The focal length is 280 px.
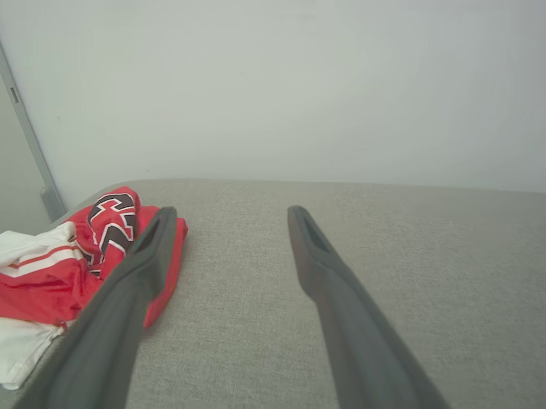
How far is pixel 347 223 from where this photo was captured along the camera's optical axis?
357 mm

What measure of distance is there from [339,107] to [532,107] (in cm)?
37.0

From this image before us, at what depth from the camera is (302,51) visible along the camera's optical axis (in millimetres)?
547

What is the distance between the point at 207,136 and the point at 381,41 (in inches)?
15.89

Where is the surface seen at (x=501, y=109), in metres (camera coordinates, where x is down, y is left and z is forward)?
(-0.188, -0.449, 0.576)

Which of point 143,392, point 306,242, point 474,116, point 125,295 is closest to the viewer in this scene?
point 125,295

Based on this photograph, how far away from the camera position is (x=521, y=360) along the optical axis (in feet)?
0.699

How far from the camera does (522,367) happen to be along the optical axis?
0.685ft

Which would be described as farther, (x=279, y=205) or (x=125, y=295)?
(x=279, y=205)

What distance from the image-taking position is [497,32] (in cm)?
51.1

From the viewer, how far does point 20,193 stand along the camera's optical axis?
2.144 feet

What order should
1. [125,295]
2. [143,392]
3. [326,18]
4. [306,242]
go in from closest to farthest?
[125,295] → [306,242] → [143,392] → [326,18]

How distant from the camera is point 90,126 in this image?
65.5cm

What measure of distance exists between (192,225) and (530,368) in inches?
13.13

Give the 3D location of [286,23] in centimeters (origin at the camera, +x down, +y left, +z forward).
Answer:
(-34.8, -2.6, 52.4)

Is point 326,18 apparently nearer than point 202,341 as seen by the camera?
No

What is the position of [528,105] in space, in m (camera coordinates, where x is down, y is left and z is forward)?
(-0.192, -0.497, 0.569)

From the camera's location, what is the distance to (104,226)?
9.49 inches

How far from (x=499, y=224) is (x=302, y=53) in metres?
0.432

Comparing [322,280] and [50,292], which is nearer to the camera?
[322,280]

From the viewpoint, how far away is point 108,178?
28.69 inches

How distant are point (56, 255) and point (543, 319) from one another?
0.415 metres

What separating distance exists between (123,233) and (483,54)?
67.1 cm
